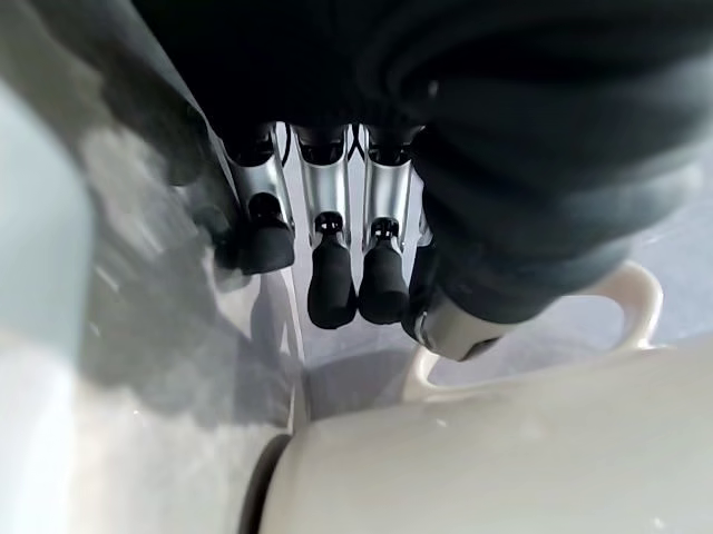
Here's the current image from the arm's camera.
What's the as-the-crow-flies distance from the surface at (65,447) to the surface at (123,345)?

4.4 centimeters.

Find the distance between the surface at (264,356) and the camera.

13.5 centimeters.

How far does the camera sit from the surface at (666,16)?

3.3 centimeters.

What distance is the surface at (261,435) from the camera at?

10.6 centimeters.

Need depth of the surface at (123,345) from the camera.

6.5 centimeters.

